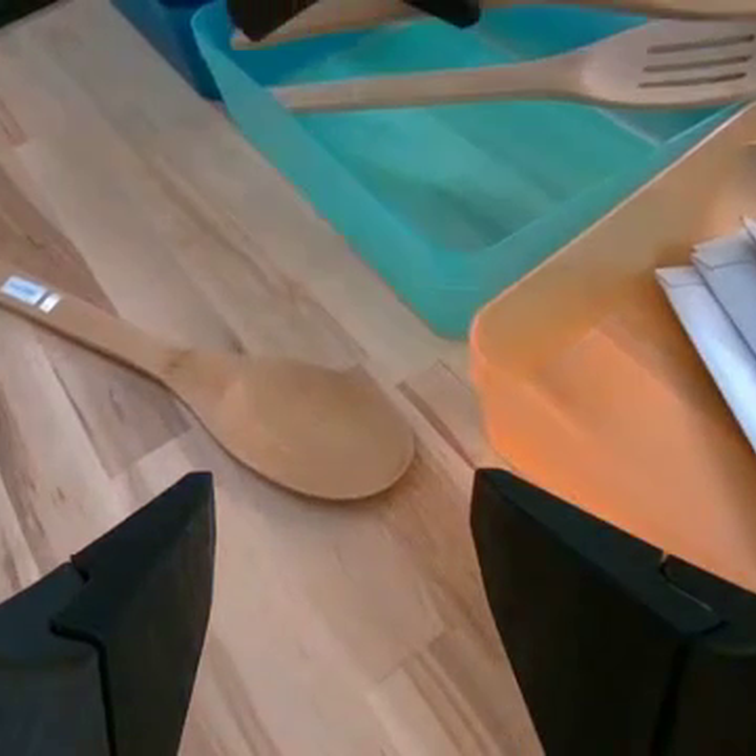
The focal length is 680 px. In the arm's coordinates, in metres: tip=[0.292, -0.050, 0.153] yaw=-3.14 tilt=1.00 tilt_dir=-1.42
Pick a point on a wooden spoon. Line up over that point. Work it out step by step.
Wooden spoon: pixel (303, 418)
Going straight down, the gripper lands at: (424, 696)
Offset right in the image ≈ -0.040 m
Offset up in the image ≈ 0.114 m
Image right, in the arm's axes = (cos(yaw), sin(yaw)) = (cos(-3.14), sin(-3.14)) = (-1.000, -0.002)
Image up, in the arm's axes = (-sin(yaw), cos(yaw)) = (0.002, -1.000)
Move = offset right × image right + offset up × image up = -0.040 × (-1.000, -0.002) + 0.114 × (0.002, -1.000) = (0.040, -0.114) m
Goal = tip + move = (0.292, -0.050) + (0.040, -0.114) = (0.332, -0.164) m
Distance to move = √(0.040² + (-0.114)²) = 0.121 m
Lined up before the move (within 0.02 m)? 0.121 ≥ 0.02, so no
